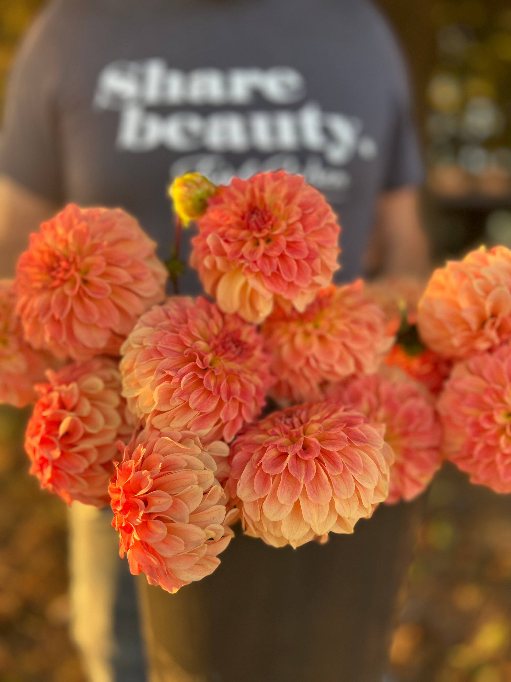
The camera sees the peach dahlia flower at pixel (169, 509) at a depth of 0.476 m.
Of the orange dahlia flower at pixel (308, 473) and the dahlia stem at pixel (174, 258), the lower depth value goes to the orange dahlia flower.
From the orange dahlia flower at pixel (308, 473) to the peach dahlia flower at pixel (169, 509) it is 0.089 m.
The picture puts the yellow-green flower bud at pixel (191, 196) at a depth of 0.552 m.
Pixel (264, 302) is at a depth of 0.531 m.
